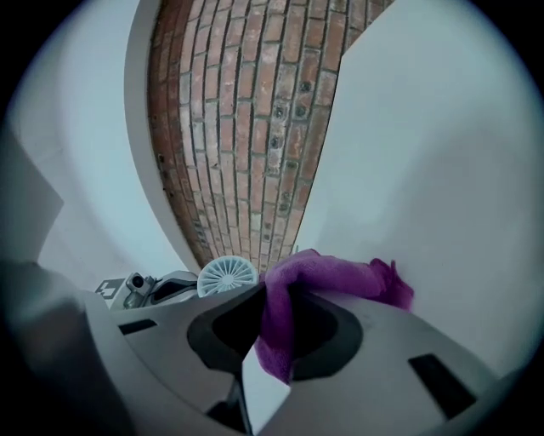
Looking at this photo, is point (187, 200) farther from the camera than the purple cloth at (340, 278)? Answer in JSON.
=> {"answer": true}
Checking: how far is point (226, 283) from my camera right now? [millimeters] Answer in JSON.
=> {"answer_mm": 120}
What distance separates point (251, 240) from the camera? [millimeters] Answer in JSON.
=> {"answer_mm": 701}
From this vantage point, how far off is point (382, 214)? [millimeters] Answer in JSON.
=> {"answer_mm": 134}
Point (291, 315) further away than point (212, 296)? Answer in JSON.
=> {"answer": true}
